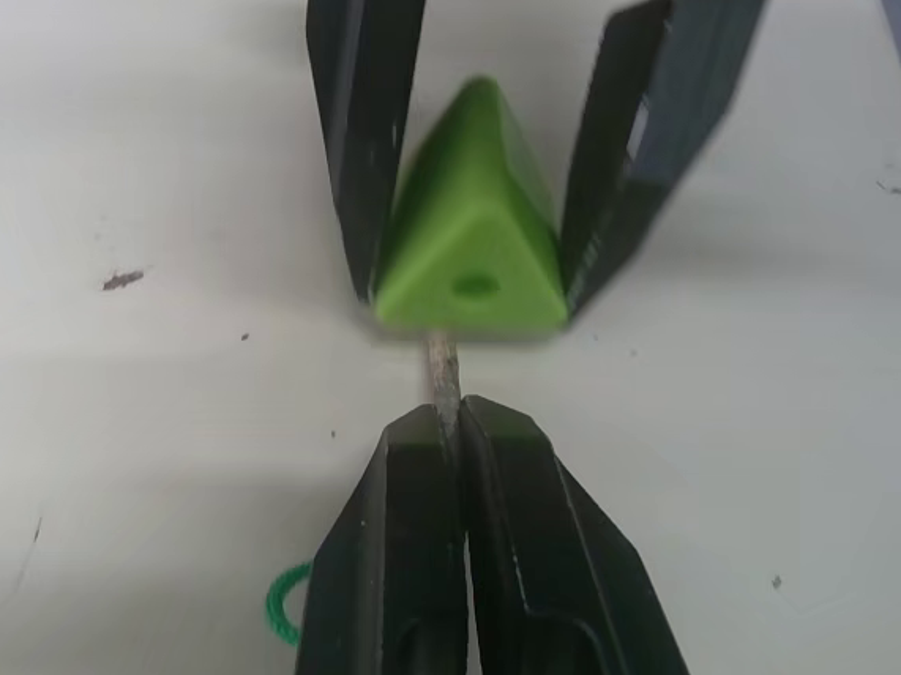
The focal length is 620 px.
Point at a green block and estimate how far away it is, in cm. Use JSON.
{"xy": [471, 254], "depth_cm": 9.1}
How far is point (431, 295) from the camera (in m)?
0.096
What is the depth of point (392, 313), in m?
0.100
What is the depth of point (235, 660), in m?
0.084
